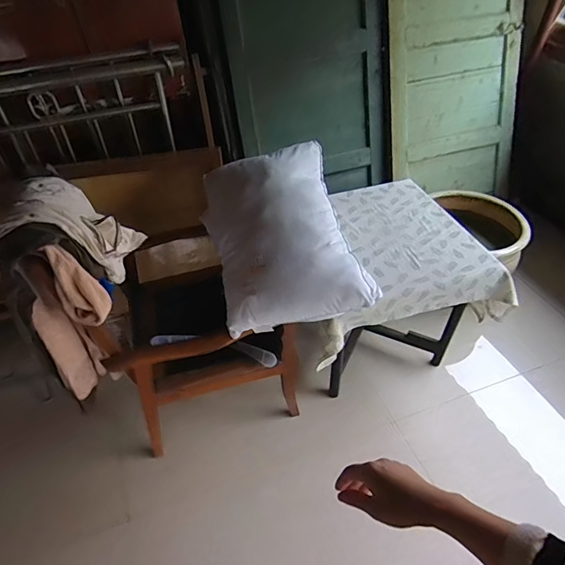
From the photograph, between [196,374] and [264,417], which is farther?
[264,417]

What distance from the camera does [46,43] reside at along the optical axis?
1527 millimetres

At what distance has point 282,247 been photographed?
3.857ft

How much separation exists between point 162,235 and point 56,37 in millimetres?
817

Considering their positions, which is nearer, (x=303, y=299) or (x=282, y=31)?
(x=303, y=299)

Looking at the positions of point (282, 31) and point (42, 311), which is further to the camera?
point (282, 31)

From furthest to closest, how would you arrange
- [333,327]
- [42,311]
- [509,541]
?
[333,327] → [42,311] → [509,541]

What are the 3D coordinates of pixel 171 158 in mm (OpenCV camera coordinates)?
(-496, -538, 1875)

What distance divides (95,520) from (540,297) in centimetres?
209.8

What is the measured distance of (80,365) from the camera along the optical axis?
3.786 feet

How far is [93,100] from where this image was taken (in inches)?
66.07

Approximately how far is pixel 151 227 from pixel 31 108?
0.658 m

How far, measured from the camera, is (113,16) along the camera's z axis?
1559 millimetres

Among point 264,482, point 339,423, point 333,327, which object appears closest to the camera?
point 333,327

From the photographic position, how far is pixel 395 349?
6.134 feet

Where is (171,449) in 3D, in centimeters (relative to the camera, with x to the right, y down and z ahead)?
(-42.8, 64.6, 157.3)

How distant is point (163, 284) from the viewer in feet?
5.759

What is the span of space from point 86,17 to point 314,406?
1672 mm

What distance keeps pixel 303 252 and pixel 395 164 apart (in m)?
1.270

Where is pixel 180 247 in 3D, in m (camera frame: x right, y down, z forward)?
(-0.490, -0.158, 2.000)

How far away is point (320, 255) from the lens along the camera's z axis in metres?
1.165

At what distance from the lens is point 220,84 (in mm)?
1806

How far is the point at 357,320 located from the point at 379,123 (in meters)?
1.203
